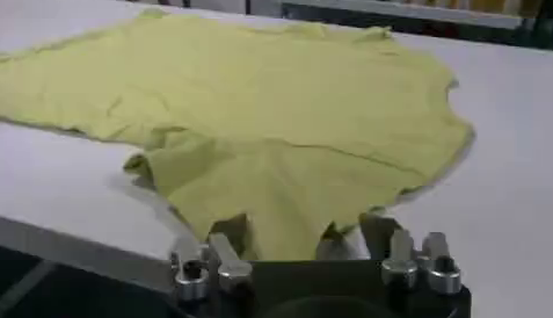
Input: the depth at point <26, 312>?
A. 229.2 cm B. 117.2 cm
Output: B. 117.2 cm
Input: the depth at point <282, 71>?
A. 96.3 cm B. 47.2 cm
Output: B. 47.2 cm
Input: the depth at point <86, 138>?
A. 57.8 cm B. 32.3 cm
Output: B. 32.3 cm
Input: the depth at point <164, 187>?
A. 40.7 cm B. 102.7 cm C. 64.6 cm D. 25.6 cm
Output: D. 25.6 cm
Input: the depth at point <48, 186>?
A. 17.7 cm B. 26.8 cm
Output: B. 26.8 cm
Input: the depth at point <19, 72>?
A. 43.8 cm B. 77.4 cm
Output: A. 43.8 cm
